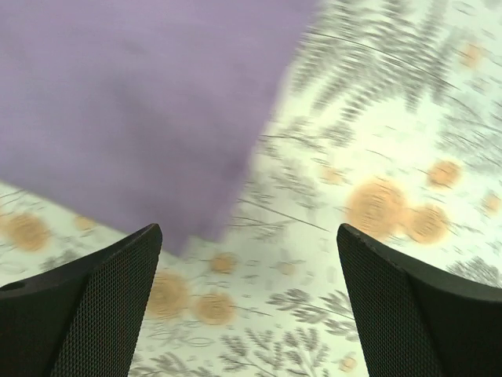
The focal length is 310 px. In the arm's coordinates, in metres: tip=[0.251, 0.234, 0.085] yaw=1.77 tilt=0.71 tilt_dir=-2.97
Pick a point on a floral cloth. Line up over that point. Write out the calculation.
Floral cloth: at (380, 140)
Where the gripper would land: (247, 202)
Error right in the image ~ 0.094 m
Error up in the image ~ 0.044 m
Image right, in the arm's axes = (cos(yaw), sin(yaw)) = (cos(1.77), sin(1.77)) = (-0.198, 0.980)
Image up, in the arm's axes = (-sin(yaw), cos(yaw)) = (-0.980, -0.198)
Move = error right * image right + error up * image up = 0.094 * (-0.198, 0.980) + 0.044 * (-0.980, -0.198) = (-0.062, 0.083) m
New position = tip + move = (0.251, 0.234) + (-0.062, 0.083) = (0.189, 0.317) m
Length of the move = sqrt((-0.062)**2 + 0.083**2) = 0.104 m
Lined up before the move (within 0.02 m)? 0.104 >= 0.02, so no
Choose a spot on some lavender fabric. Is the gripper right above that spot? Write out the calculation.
Lavender fabric: at (136, 102)
Where the gripper would land: (247, 202)
Error right in the image ~ -0.074 m
Error up in the image ~ 0.069 m
Image right, in the arm's axes = (cos(yaw), sin(yaw)) = (cos(1.77), sin(1.77)) = (-0.198, 0.980)
Image up, in the arm's axes = (-sin(yaw), cos(yaw)) = (-0.980, -0.198)
Move = error right * image right + error up * image up = -0.074 * (-0.198, 0.980) + 0.069 * (-0.980, -0.198) = (-0.053, -0.086) m
New position = tip + move = (0.251, 0.234) + (-0.053, -0.086) = (0.198, 0.148) m
Length of the move = sqrt((-0.053)**2 + (-0.086)**2) = 0.101 m
Lined up (within 0.02 m)? 0.101 >= 0.02, so no
